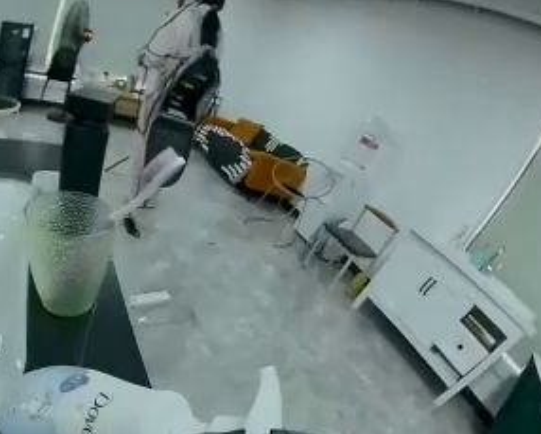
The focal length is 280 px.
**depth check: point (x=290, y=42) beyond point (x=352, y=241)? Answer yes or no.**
Yes.

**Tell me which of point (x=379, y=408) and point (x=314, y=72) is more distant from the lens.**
Point (x=314, y=72).

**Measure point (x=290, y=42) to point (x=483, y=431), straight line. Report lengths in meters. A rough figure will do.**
Approx. 4.6 meters.

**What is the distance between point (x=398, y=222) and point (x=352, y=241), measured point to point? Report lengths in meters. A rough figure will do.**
Approx. 0.6 meters.

